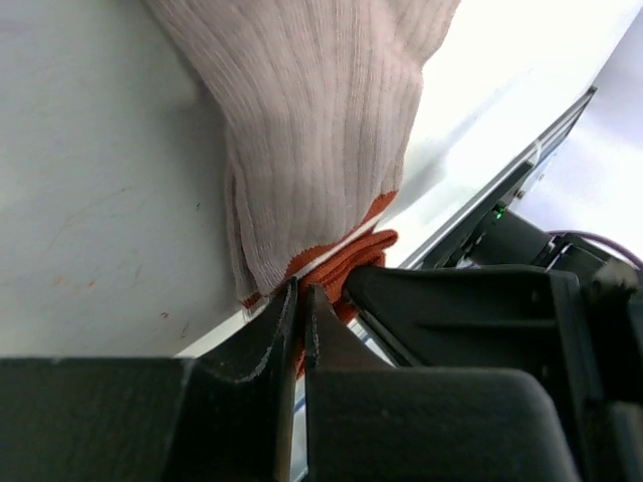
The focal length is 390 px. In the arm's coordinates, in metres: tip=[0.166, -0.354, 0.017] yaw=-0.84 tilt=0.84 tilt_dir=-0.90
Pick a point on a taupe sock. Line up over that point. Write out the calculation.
Taupe sock: pixel (313, 80)
Spot straight below the gripper: (285, 274)
Error right in the picture: about 0.005 m
Error up in the picture: about 0.084 m
Picture right, in the arm's axes = (cos(yaw), sin(yaw)) = (cos(-0.84), sin(-0.84)) = (0.667, -0.745)
Picture up, in the arm's axes = (-sin(yaw), cos(yaw)) = (0.745, 0.667)
Move = error right * picture right + error up * picture up = 0.005 * (0.667, -0.745) + 0.084 * (0.745, 0.667) = (0.066, 0.052) m
Goal = tip + move = (0.166, -0.354) + (0.066, 0.052) = (0.232, -0.302) m
Length of the move = sqrt(0.066^2 + 0.052^2) = 0.084 m
Lined up before the move (within 0.02 m)? 0.084 >= 0.02, so no
